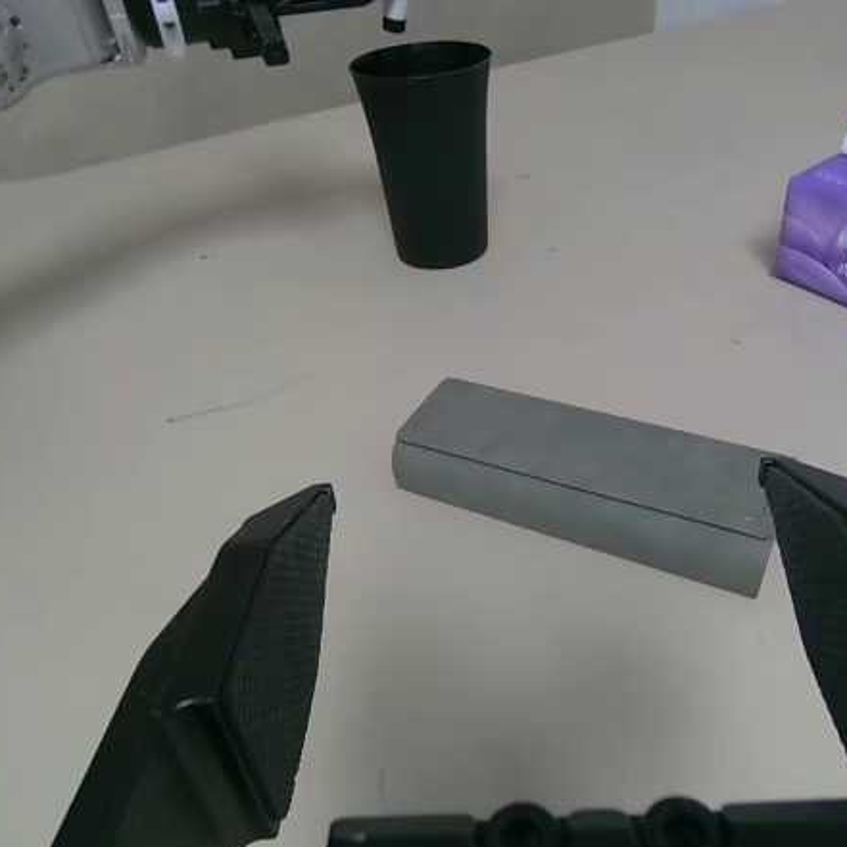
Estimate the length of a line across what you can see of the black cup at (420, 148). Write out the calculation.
Physical size: about 13.1 cm
Edges: (420, 43), (420, 266)
Apparent size = 266 - 43 = 223 px
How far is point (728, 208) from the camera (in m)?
0.525
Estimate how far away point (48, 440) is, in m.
0.381
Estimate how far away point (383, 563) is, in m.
0.302
